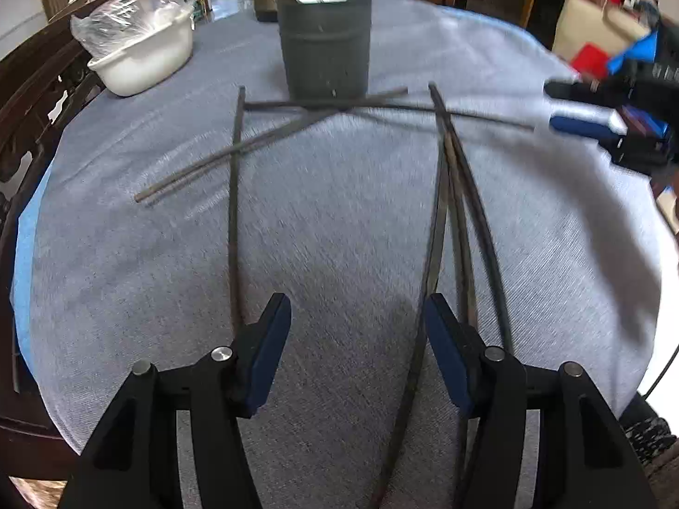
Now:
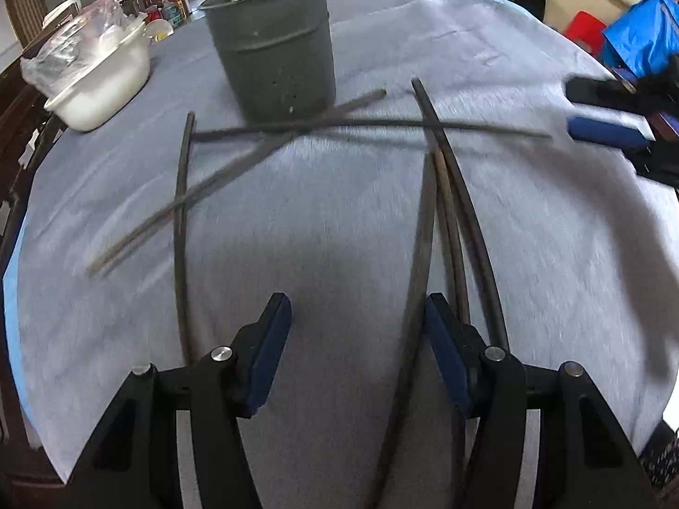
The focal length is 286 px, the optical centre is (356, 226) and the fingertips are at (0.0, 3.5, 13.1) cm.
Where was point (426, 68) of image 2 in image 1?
[439, 77]
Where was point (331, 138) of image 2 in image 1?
[364, 117]
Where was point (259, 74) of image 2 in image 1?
[313, 61]
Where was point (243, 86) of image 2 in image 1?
[296, 69]
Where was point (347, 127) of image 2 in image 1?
[377, 108]
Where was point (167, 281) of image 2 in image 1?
[219, 209]
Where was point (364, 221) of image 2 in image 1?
[389, 177]
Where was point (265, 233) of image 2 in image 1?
[310, 178]
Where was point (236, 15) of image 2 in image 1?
[306, 12]
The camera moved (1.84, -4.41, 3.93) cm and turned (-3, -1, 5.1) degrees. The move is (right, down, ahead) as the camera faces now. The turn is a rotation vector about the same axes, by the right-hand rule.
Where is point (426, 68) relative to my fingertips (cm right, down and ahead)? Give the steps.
Same point in image 1: (439, 77)
Lens distortion: too large to triangulate
Estimated depth ≈ 23.2 cm
Right of the camera ≈ 6.5 cm
Down from the camera ≈ -14.8 cm
From the fingertips = (right, down, depth) - fingertips = (6.5, -14.8, 23.2) - (0.0, 3.5, 13.1) = (6.5, -18.3, 10.1) cm
Is that point where the fingertips would close? no
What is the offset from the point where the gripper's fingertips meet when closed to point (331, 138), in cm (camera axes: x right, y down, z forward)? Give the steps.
Same point in image 1: (364, 117)
Lens distortion: too large to triangulate
Estimated depth ≈ 18.7 cm
Right of the camera ≈ -1.7 cm
Down from the camera ≈ -6.0 cm
From the fingertips = (right, down, depth) - fingertips = (-1.7, -6.0, 18.7) - (0.0, 3.5, 13.1) = (-1.7, -9.5, 5.6) cm
Is that point where the fingertips would close? no
